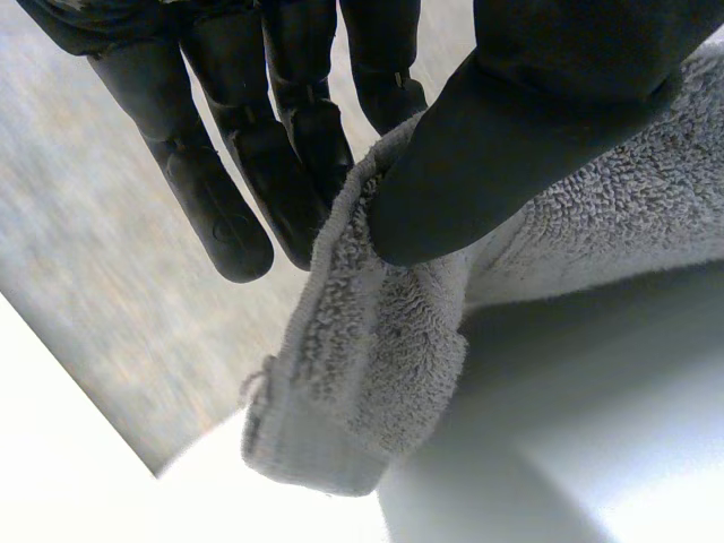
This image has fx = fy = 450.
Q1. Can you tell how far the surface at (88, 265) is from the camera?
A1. 53.5 cm

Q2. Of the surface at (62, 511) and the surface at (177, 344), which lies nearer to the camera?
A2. the surface at (62, 511)

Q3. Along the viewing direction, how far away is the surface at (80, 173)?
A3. 52.2 cm

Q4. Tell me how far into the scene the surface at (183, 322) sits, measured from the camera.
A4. 55.9 cm

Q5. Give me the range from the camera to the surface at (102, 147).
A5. 52.3 cm

